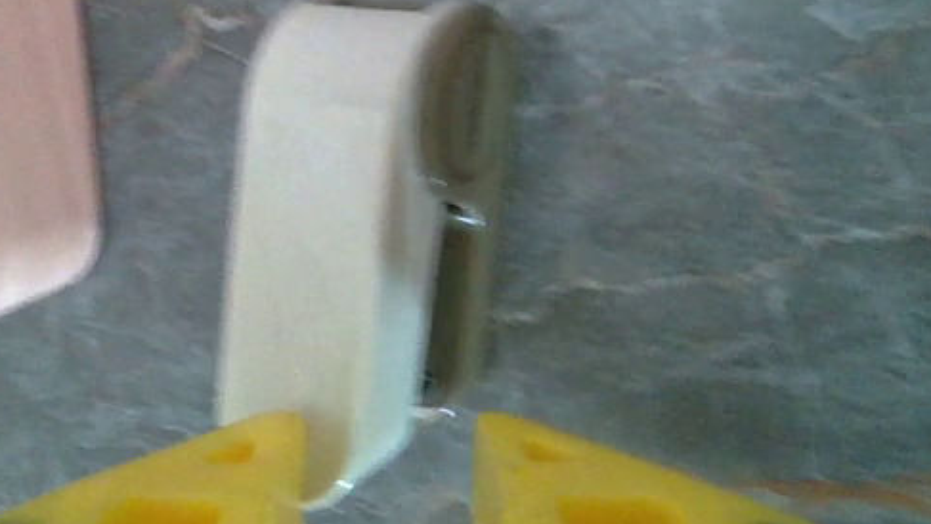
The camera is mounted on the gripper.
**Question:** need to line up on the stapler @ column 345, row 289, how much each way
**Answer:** left by 0.6 centimetres; up by 2.4 centimetres

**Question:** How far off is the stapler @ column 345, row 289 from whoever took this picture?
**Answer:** 8.4 centimetres

